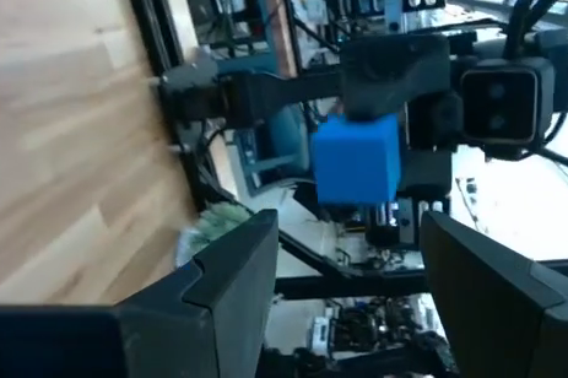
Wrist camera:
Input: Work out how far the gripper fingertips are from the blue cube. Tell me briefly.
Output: approx 5.7 cm
